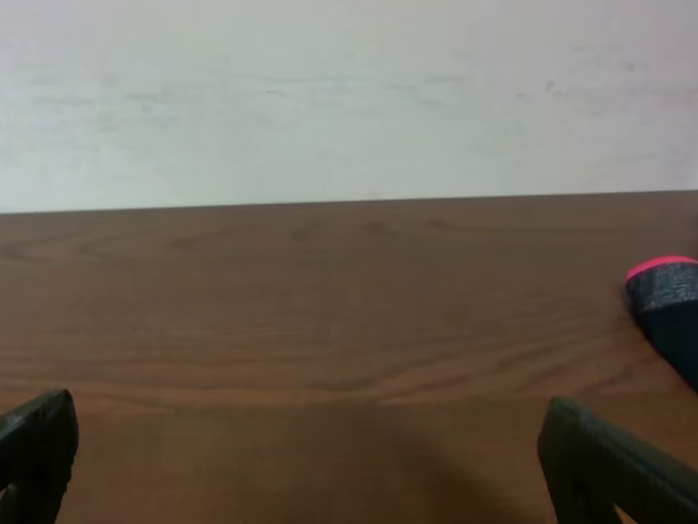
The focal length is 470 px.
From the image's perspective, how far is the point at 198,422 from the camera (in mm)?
305

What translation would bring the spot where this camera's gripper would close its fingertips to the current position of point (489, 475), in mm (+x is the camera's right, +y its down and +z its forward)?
(90, 90, 187)

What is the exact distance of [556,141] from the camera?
0.614m

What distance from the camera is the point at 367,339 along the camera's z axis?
1.261 ft

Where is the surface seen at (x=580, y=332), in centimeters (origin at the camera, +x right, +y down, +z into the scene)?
(18.8, 5.7, 40.1)

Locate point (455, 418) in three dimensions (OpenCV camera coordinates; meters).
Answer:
(0.070, 0.103, 0.318)

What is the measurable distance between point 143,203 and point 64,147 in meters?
0.113

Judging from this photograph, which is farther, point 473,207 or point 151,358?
point 473,207

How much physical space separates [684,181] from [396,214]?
1.296ft

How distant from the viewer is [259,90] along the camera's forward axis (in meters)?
0.544

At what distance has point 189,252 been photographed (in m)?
0.502

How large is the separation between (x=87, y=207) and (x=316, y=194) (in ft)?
0.989

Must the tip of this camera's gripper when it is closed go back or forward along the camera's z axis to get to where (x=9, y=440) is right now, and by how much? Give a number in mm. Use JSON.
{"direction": "back", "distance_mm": 24}

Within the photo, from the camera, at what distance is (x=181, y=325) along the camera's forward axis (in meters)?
0.393

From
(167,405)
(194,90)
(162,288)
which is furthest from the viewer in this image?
(194,90)

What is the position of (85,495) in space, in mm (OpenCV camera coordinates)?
(-151, 133, 256)

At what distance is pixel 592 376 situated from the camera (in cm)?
35.7

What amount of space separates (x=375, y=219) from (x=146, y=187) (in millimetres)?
296

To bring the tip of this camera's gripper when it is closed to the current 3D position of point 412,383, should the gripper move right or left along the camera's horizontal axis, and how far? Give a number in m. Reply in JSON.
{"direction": "right", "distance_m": 0.053}

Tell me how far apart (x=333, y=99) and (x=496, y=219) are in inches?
9.59

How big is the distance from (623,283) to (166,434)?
0.423m

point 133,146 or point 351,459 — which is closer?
point 351,459

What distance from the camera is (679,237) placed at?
1.807 ft

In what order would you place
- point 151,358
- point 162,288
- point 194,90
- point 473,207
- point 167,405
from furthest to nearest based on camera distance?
1. point 473,207
2. point 194,90
3. point 162,288
4. point 151,358
5. point 167,405

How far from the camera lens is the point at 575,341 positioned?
391 millimetres

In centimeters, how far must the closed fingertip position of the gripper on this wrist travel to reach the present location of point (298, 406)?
23.6

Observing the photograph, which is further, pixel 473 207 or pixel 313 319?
pixel 473 207
